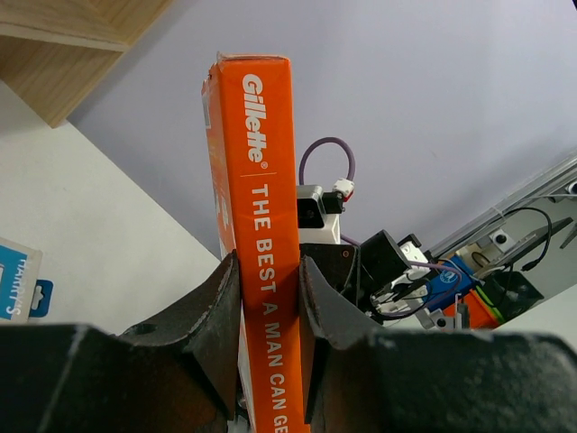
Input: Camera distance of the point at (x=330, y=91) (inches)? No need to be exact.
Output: Approx. 30 in.
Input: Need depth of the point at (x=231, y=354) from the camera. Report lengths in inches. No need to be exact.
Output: Approx. 4 in.
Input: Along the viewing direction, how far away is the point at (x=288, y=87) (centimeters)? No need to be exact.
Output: Approx. 12 cm.
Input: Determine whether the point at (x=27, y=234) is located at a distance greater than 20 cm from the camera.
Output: Yes.
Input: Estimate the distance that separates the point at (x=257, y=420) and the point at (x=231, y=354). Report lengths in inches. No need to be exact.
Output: Approx. 3 in.
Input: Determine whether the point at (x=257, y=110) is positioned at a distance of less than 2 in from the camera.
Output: No.
